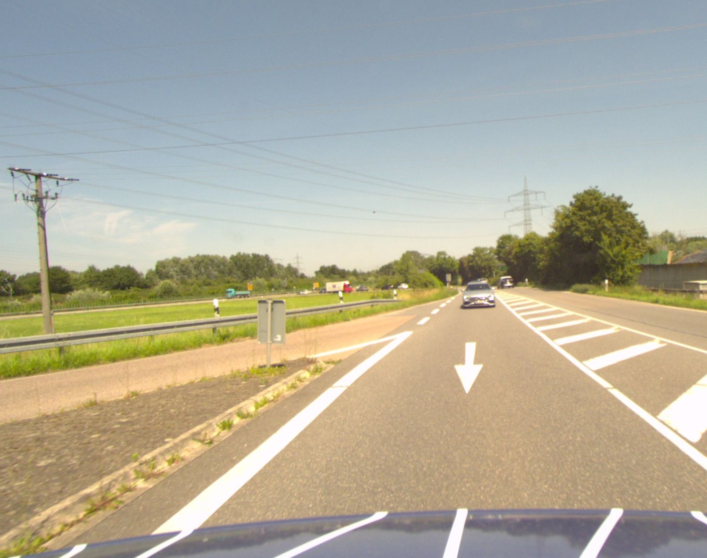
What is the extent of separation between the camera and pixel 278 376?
8.25 meters

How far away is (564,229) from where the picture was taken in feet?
124

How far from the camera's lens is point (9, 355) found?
469 inches

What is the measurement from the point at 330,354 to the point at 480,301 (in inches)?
630

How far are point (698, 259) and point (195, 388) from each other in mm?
53470

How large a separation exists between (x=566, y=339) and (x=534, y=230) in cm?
5632

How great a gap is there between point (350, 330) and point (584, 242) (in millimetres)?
27140

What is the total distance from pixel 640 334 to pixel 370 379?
7.81 metres

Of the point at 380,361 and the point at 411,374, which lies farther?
the point at 380,361

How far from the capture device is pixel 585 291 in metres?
31.0

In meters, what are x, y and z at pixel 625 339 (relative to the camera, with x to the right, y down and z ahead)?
(6.80, 1.53, 10.18)

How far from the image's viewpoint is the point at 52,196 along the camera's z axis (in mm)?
44408

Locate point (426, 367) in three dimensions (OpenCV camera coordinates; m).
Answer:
(1.47, 1.72, 8.71)

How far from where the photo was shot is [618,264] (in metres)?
31.1

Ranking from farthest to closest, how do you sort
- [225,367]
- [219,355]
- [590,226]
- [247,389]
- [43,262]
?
1. [43,262]
2. [590,226]
3. [219,355]
4. [225,367]
5. [247,389]

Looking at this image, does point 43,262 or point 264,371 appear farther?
point 43,262

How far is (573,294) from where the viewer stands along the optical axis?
30691 millimetres

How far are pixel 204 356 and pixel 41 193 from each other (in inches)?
1503

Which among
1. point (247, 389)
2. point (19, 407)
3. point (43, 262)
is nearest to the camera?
point (247, 389)

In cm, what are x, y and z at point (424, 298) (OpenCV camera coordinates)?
(583, 151, 3530)

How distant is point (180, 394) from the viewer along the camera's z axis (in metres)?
7.81

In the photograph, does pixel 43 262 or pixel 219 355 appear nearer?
pixel 219 355

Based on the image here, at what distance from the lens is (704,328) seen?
430 inches
